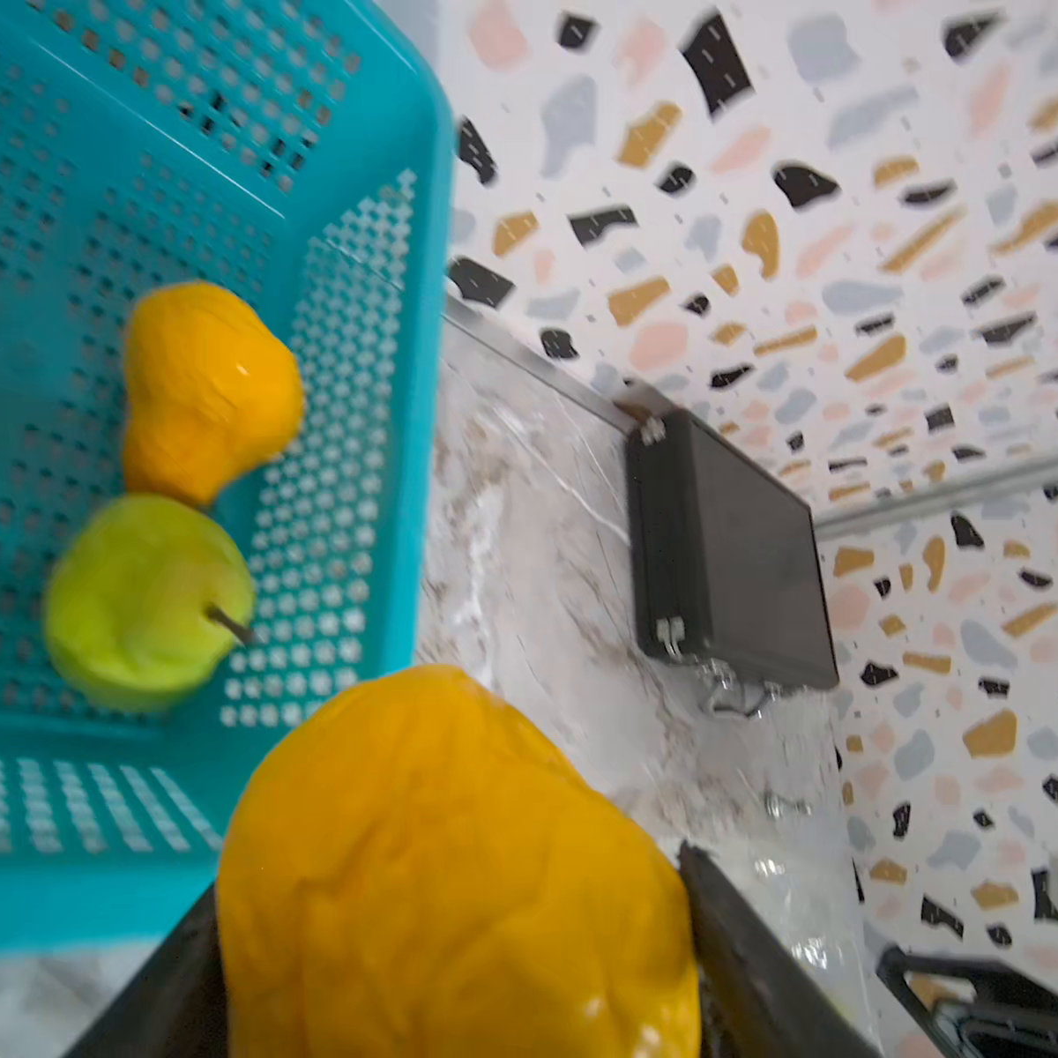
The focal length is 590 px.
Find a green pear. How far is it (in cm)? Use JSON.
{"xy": [143, 603], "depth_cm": 18.8}
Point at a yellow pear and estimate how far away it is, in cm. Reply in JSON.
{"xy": [454, 871], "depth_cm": 7.5}
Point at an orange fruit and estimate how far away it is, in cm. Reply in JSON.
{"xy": [206, 395], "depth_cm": 23.1}
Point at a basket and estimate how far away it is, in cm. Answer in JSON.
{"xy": [427, 273], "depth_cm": 26.1}
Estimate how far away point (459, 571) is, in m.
0.38
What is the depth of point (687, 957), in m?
0.08
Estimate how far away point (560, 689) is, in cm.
42.6
